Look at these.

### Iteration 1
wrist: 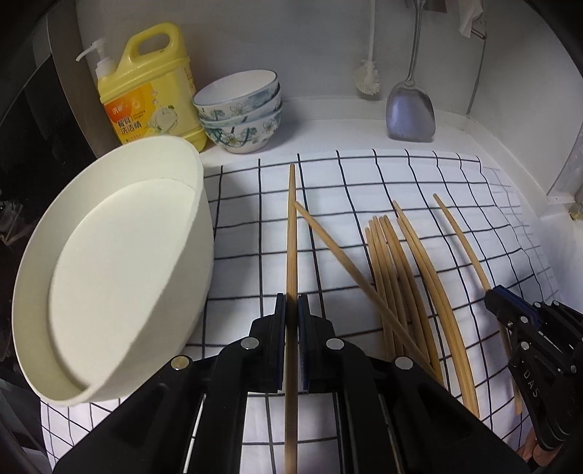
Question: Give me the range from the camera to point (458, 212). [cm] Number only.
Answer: 21.5


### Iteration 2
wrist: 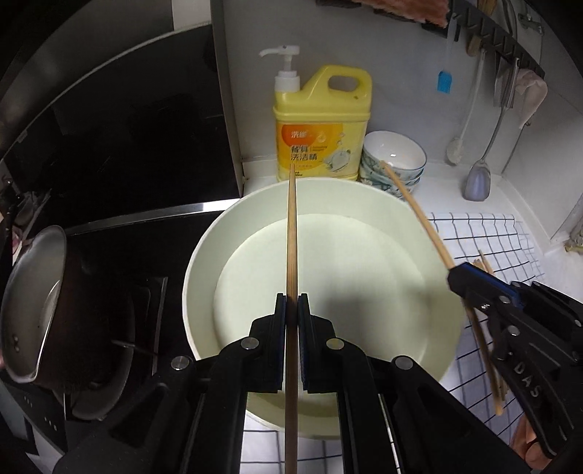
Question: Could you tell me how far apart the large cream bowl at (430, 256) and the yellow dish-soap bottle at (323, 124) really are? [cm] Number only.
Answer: 22.2


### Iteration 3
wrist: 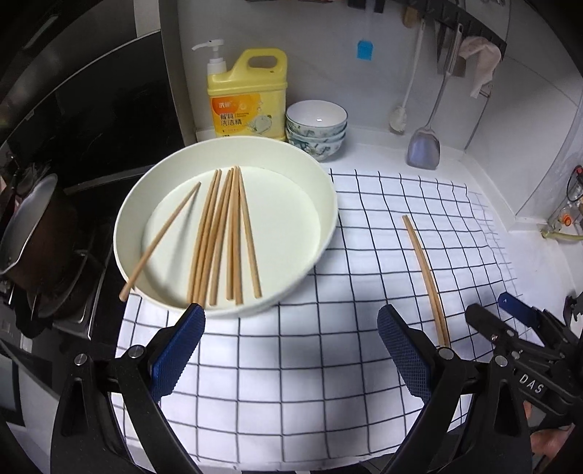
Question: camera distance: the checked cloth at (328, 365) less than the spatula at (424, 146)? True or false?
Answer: true


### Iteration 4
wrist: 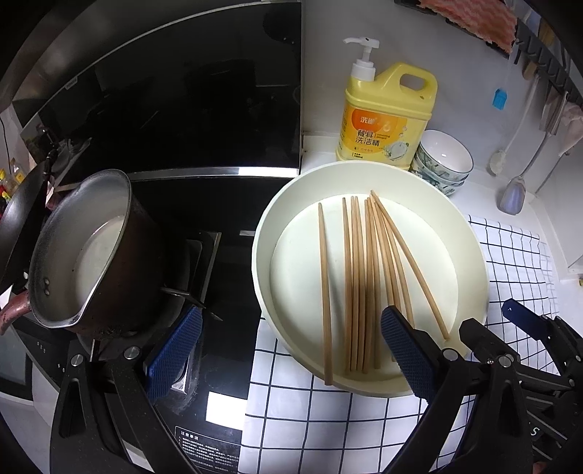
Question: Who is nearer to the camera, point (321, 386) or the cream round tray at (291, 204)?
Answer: point (321, 386)

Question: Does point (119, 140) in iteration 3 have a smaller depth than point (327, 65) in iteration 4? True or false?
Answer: false

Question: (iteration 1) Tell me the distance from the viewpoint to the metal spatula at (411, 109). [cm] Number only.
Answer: 25.4

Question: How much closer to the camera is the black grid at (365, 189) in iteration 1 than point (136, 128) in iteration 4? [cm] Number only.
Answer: 7.2

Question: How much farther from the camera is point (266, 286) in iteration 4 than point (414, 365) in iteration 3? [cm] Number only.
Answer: 17.1

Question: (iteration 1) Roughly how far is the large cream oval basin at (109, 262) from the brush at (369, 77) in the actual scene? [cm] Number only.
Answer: 44.1

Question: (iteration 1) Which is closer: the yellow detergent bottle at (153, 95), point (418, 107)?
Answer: yellow detergent bottle at (153, 95)

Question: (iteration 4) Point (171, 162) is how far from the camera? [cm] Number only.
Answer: 38.5

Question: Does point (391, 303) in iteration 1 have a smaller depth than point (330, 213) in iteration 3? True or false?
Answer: true

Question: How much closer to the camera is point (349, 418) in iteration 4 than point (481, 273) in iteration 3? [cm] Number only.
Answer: 10.3

